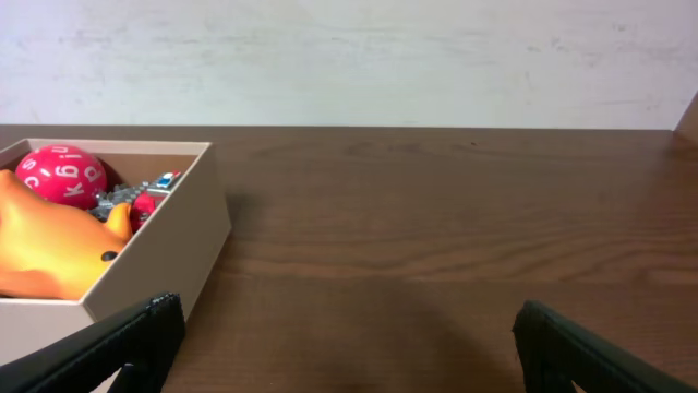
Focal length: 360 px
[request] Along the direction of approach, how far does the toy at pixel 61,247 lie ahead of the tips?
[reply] 13.4 centimetres.
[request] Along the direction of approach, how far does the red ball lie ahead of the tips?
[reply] 20.9 centimetres.
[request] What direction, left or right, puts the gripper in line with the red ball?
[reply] Left.
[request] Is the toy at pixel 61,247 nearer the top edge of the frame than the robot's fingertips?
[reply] Yes.
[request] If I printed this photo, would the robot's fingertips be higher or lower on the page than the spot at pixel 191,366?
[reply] Higher.
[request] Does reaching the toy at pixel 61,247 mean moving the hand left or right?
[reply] Left.
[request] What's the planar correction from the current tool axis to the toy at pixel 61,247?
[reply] 20.0 centimetres left / 6.4 centimetres down.
